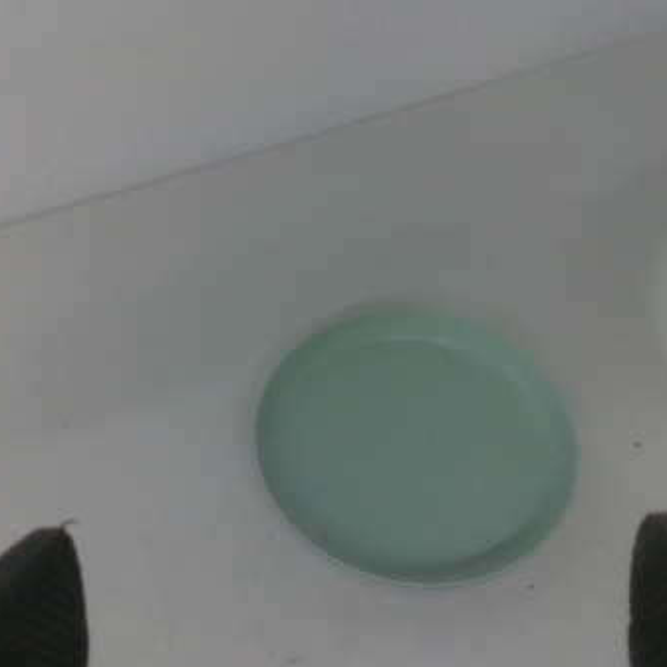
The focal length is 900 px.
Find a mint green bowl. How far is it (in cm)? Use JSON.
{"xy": [417, 449], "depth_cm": 52.9}
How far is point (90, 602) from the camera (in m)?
0.465
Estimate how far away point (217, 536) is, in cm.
49.2
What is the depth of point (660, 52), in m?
0.805
